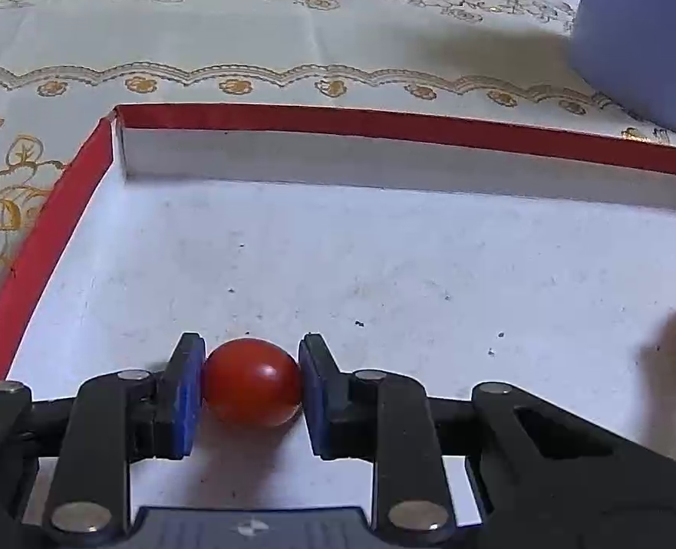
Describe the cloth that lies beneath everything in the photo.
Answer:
Pale cloth with gold embroidery
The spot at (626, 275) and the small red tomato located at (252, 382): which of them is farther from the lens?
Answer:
I think the spot at (626, 275).
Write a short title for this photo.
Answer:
Gripper Holding a Small Tomato
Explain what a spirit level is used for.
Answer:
A spirit level is used to check whether a surface is perfectly horizontal or vertical.
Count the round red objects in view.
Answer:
There is one round red object.
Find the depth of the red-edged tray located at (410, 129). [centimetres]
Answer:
I'd estimate 23.3 cm.
